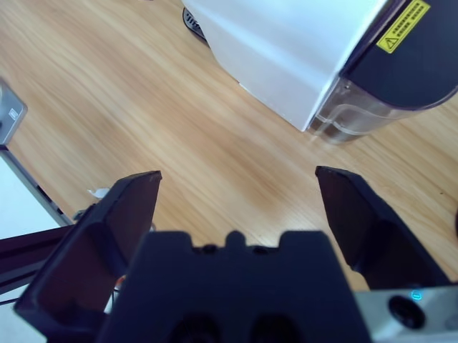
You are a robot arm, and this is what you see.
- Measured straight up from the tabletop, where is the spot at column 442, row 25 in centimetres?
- 16.6cm
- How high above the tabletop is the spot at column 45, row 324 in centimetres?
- 28.8cm
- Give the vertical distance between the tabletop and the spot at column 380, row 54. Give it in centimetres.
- 16.6cm
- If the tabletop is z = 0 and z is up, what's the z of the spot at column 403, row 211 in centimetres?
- 0.0cm
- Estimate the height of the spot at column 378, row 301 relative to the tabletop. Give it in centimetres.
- 27.8cm
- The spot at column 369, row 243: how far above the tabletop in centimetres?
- 24.0cm
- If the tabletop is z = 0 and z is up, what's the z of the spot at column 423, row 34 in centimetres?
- 16.6cm
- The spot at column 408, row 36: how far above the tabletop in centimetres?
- 16.6cm
